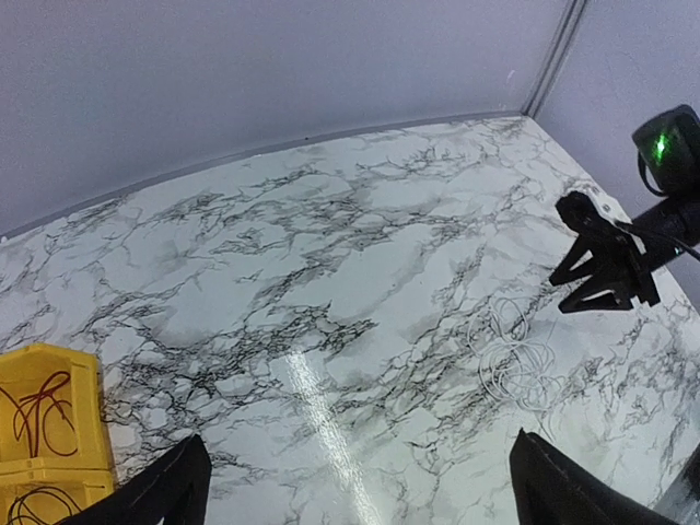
Of the spot at column 572, row 346 and the spot at column 348, row 185, the camera is closer to the spot at column 572, row 346.
The spot at column 510, row 375 sits 38.1 cm from the camera.
The straight-line distance between the spot at column 348, row 185 and the spot at column 510, row 375 is 33.3 cm.
Measured from the camera, the spot at column 568, row 374 is 38.7 cm away.
In this image, the depth of the spot at column 208, row 256 is roughly 42.7 cm.
From the lens, the spot at column 60, row 85 is about 32.5 cm away.
